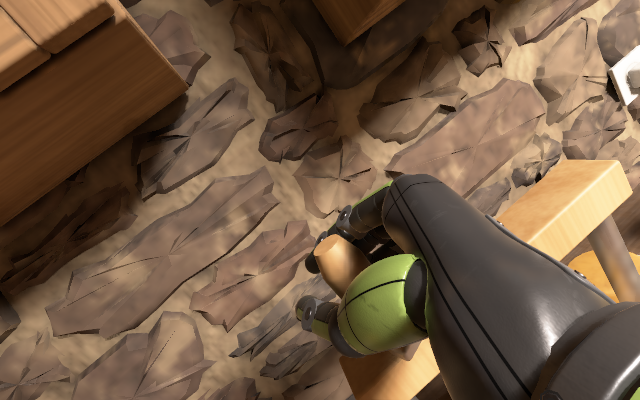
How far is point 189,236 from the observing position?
0.44 metres

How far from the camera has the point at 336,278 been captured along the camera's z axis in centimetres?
16.2

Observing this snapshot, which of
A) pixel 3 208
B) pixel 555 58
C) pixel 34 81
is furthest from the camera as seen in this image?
pixel 555 58

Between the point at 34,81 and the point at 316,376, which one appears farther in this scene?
the point at 316,376

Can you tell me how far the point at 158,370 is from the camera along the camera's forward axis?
0.46m

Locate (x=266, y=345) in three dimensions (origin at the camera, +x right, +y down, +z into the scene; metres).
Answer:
(-0.091, 0.247, 0.501)

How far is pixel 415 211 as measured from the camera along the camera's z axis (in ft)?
0.36

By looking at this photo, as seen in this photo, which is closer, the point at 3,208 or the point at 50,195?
the point at 3,208

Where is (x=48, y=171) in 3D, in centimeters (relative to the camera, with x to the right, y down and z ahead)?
(-30.9, -3.2, 33.6)

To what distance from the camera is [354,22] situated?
0.38 metres

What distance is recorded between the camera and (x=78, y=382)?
43.8 cm

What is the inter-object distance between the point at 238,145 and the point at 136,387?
404mm

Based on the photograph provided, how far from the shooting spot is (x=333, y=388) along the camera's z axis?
0.53m

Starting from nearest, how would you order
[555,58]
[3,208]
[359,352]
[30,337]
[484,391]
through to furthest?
[484,391], [359,352], [3,208], [30,337], [555,58]

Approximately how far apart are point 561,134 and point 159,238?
2.473ft

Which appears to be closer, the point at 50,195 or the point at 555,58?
the point at 50,195

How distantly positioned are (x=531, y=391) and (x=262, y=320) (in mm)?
492

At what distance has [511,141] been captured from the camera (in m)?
0.55

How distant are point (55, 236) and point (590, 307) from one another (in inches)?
21.40

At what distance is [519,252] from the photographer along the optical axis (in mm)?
79

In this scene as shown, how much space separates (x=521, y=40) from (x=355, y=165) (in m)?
0.38

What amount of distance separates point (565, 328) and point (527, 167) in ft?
2.03

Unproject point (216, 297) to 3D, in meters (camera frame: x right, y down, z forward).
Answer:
(-0.163, 0.154, 0.466)
